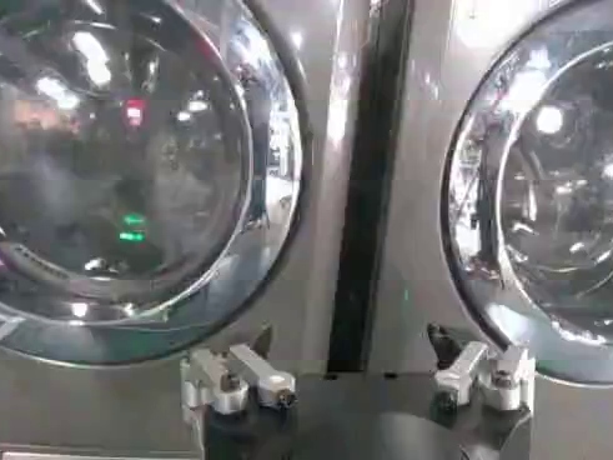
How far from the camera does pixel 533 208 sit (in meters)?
0.740

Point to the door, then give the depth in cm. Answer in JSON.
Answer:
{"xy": [116, 175], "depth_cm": 65.1}

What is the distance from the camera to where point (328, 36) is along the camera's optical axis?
611mm

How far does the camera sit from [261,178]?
2.008 ft

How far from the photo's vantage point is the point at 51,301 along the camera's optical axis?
0.635 meters

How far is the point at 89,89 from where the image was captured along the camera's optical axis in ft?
2.058

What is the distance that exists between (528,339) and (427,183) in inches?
12.37

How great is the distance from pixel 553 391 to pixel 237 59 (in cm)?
79.0

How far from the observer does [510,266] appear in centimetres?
66.3

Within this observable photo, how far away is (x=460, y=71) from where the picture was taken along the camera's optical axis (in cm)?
65.5

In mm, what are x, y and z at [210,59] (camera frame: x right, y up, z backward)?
(-135, 240, -584)

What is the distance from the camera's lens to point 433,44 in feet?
2.116

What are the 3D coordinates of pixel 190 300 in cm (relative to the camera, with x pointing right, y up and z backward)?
(-17.6, -10.8, -63.3)

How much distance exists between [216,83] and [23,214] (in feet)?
1.194

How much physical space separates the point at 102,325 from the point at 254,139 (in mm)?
359
